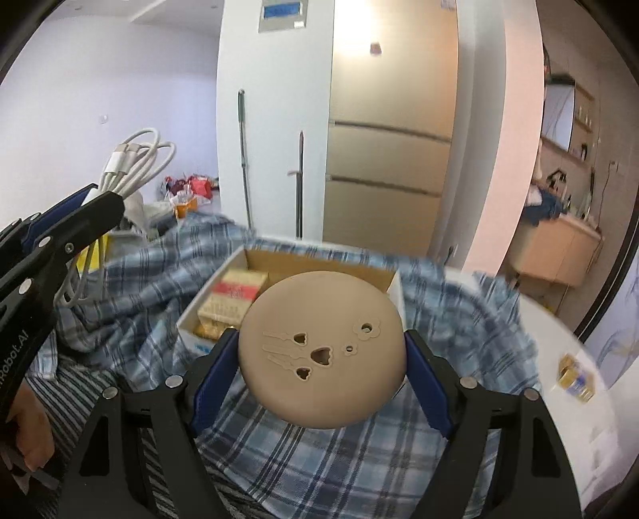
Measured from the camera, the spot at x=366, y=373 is 9 centimetres away.
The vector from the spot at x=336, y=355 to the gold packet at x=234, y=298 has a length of 19 centimetres.
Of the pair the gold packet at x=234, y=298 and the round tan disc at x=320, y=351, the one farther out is the gold packet.
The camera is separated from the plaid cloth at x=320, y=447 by 18 centimetres.
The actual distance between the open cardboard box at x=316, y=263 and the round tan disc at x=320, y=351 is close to 26 centimetres.
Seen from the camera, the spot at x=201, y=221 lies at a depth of 45 centimetres.
